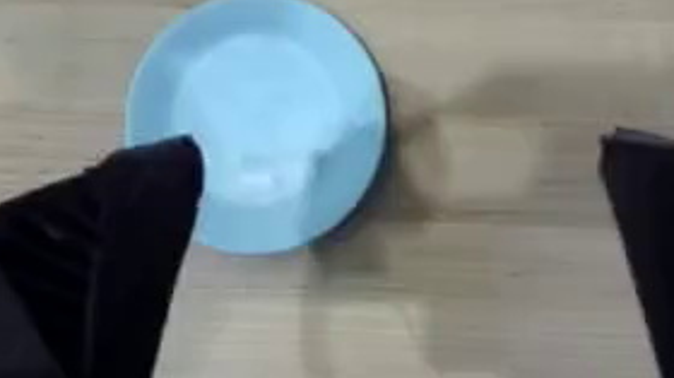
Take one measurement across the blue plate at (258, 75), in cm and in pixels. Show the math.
Real size ≈ 11.5 cm
Edges: (187, 12), (338, 223)
Apparent size = sqrt((338 - 187)^2 + (223 - 12)^2) = 259 px
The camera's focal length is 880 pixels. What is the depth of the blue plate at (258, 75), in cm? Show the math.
Distance from the camera = focal length * real size / apparent size = 880 * 11.5 / 259 = 39.1 cm
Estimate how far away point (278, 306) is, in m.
0.39
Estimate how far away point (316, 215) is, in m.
0.38
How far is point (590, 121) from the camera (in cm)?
38.5
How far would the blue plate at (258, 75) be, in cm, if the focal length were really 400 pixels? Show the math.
Distance from the camera = focal length * real size / apparent size = 400 * 11.5 / 259 = 17.8 cm
